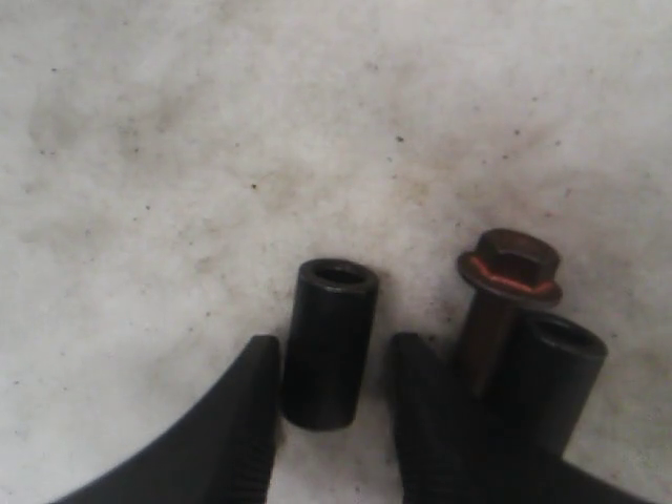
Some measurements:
Along its longest axis, how long is the short black cylindrical metal sleeve at (333, 314)? (Unit: meters) Return JSON. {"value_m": 0.036}
I need the width of the short black cylindrical metal sleeve at (333, 314). (Unit: meters) Return JSON. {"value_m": 0.017}
Which has the larger depth value, the stained white bench cloth at (159, 159) or the spare rust-red flanged bolt at (506, 274)? Return JSON. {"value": "stained white bench cloth"}
